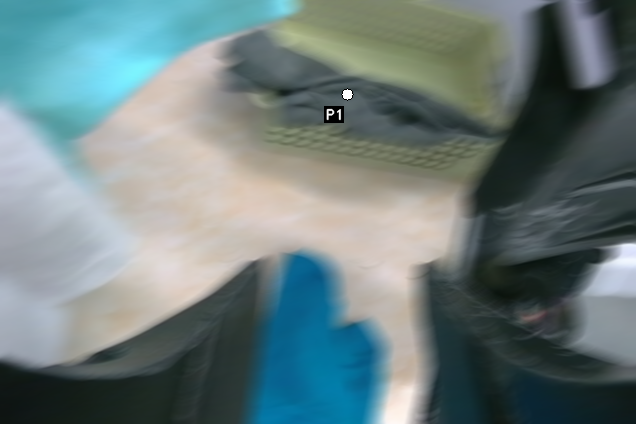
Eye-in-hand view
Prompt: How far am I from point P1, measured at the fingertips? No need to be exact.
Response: 31cm

